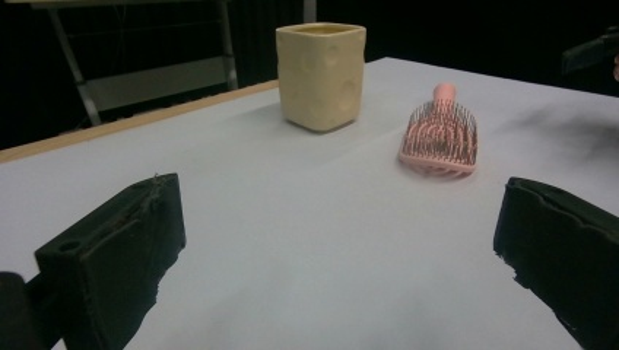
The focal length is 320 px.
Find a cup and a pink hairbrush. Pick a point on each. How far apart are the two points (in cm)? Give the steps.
Cup: pixel (321, 60), depth ~ 32.6 cm
Pink hairbrush: pixel (424, 153), depth ~ 30.1 cm
Gap across the image ~ 13.7 cm
Depth gap = 32.6 - 30.1 = 2.5 cm
Distance = sqrt(gap across the image**2 + depth gap**2) = sqrt(13.7**2 + 2.5**2) = 13.9 cm
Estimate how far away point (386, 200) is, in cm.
26.6
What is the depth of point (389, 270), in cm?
20.3
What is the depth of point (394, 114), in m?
0.426
